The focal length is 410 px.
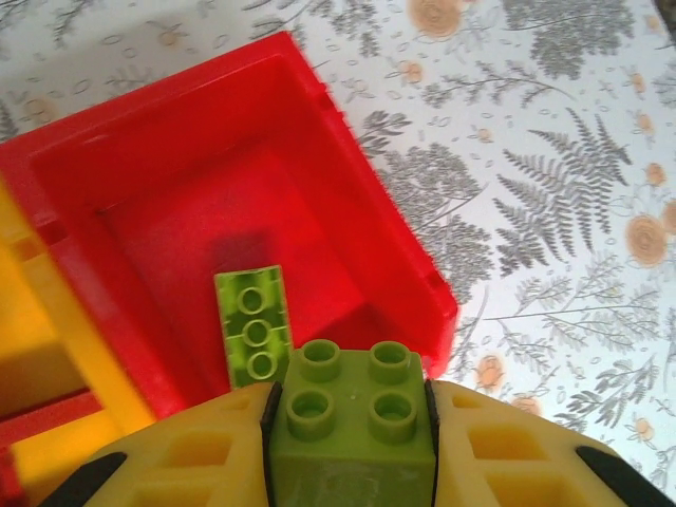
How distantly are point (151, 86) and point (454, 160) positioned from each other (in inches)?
7.62

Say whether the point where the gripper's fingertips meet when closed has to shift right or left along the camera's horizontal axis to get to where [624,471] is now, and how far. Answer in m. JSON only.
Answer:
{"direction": "right", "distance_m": 0.037}

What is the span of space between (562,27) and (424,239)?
0.216 m

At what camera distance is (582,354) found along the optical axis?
0.947ft

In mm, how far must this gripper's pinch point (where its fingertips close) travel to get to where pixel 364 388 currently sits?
12

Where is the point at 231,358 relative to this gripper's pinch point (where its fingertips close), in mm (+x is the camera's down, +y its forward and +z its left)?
(16, 104, 55)

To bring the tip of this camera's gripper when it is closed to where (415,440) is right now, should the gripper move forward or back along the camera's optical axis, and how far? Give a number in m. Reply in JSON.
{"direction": "back", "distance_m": 0.021}

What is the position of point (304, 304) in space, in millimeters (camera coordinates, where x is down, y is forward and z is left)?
(29, 234, 21)

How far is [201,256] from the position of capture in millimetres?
221

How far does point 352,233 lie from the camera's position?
0.680ft

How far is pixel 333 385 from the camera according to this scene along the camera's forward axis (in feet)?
0.279

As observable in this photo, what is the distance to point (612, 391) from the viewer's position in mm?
292

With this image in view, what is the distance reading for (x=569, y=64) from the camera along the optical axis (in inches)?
12.56

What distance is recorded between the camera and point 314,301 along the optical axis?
0.773ft

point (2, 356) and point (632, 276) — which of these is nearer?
point (2, 356)

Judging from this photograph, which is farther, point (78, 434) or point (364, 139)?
point (364, 139)

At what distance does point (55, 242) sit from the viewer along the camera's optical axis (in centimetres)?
13.7

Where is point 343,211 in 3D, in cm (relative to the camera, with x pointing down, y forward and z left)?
(-2.1, 20.1, -0.1)

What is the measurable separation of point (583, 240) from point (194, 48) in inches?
11.53

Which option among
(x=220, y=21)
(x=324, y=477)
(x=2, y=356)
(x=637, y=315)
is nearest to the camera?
(x=324, y=477)

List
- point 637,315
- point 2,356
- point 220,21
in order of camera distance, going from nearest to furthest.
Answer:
1. point 2,356
2. point 220,21
3. point 637,315

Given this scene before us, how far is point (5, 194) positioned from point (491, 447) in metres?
0.161

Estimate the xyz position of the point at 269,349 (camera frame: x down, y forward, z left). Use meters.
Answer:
(0.047, 0.205, 0.036)

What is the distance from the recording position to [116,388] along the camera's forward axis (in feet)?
0.452

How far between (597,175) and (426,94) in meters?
0.151

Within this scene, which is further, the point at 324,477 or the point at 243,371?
the point at 243,371

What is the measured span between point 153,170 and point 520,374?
254 millimetres
